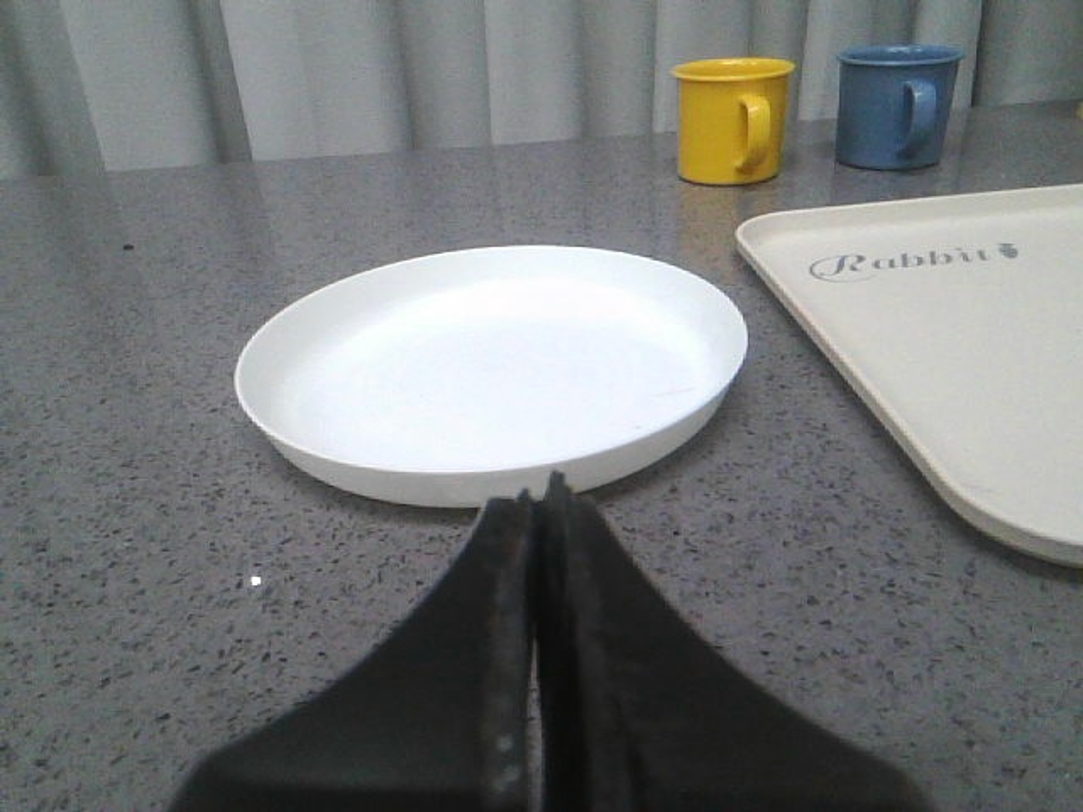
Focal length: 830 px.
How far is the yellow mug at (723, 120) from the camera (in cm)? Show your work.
True size ≈ 6.6 cm
Endpoints: (679, 120), (784, 120)
Size in pixels = 784 − 679 = 105 px
Distance = focal length × true size / size in pixels = 830 × 6.6 / 105 = 52.2 cm
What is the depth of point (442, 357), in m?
0.343
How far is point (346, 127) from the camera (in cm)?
69.1
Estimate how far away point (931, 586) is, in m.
0.206
